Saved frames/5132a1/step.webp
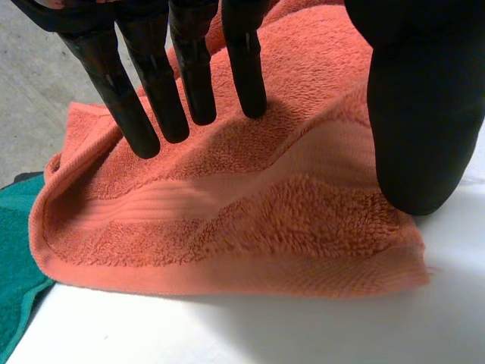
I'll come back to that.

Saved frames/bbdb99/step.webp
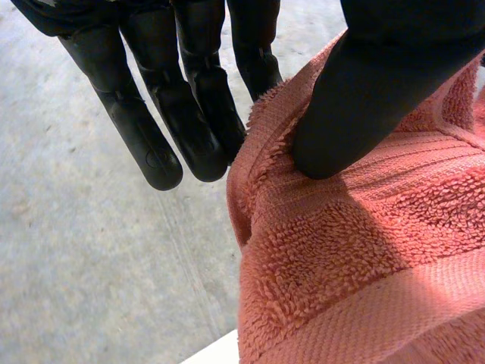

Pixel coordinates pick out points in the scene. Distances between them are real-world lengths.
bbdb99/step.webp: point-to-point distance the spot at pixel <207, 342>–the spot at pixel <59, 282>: 0.325m
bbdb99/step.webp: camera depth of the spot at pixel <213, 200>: 0.696m
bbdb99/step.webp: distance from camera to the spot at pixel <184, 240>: 0.657m
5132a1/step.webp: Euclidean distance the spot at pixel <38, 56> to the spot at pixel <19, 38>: 0.039m
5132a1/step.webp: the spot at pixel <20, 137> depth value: 0.563m
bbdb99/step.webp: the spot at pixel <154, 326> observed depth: 0.608m
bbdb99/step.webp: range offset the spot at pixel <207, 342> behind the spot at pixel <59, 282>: 0.091m
